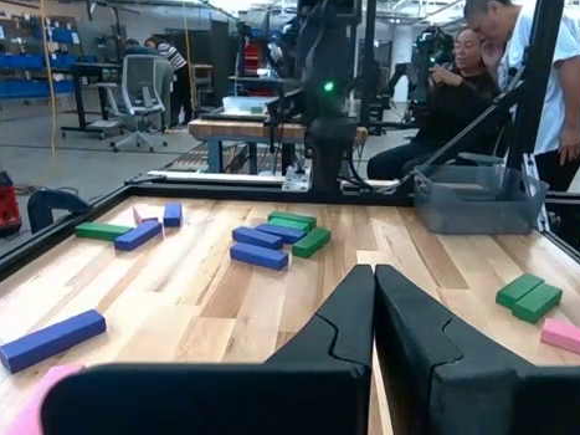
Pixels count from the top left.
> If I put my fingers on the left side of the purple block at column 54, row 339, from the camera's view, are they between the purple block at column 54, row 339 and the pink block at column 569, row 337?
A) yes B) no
B
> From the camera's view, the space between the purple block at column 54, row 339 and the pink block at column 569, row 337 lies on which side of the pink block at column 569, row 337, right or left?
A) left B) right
A
